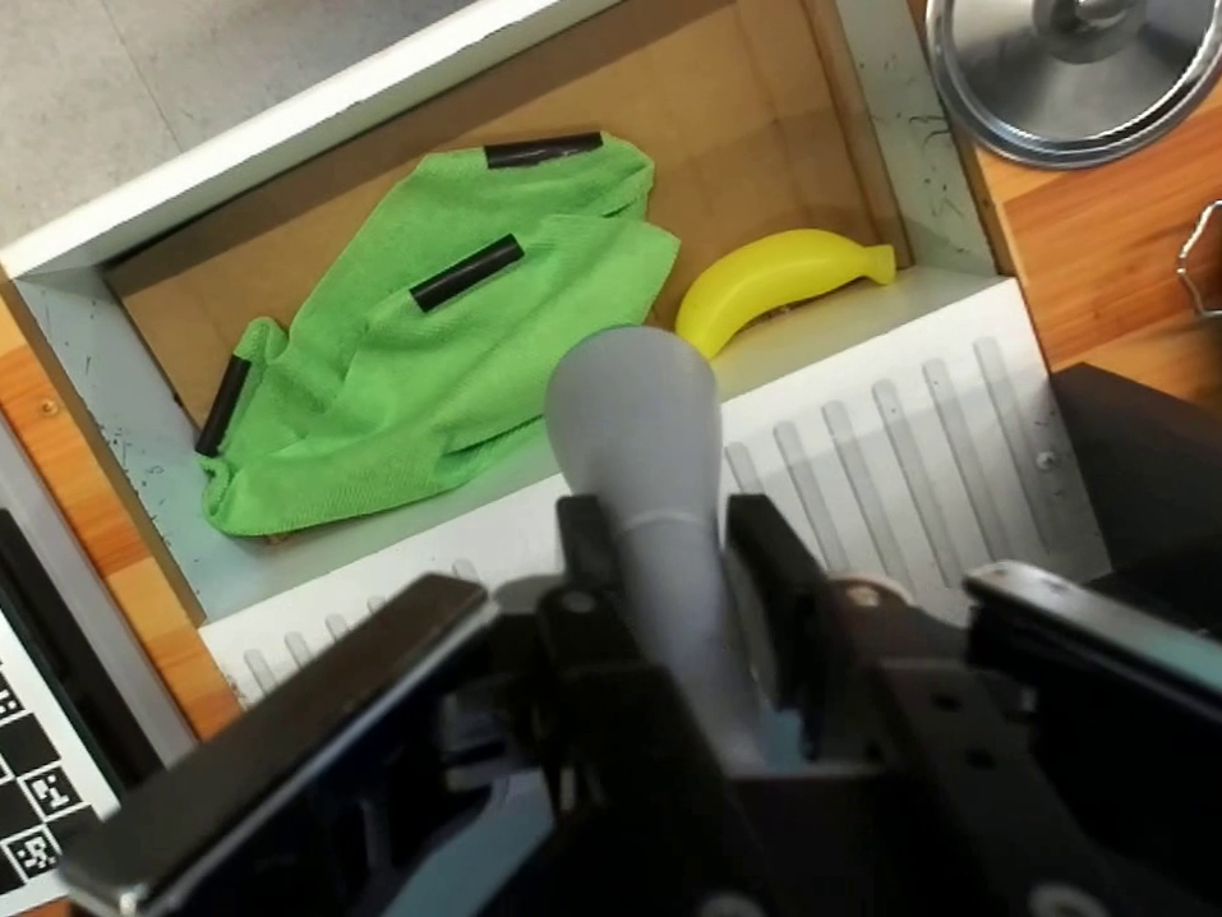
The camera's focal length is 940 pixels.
Input: what is distance of the green cloth at (391, 397) to the camera
Output: 42.9 cm.
Input: Give me the width of the green cloth at (391, 397), please.
Output: 11.8 cm.
Input: Guess how far the yellow banana is from the lens.
Output: 40.4 cm.
Input: What is the real-world size of the green cloth at (391, 397) at its longest?
Output: 25.2 cm.
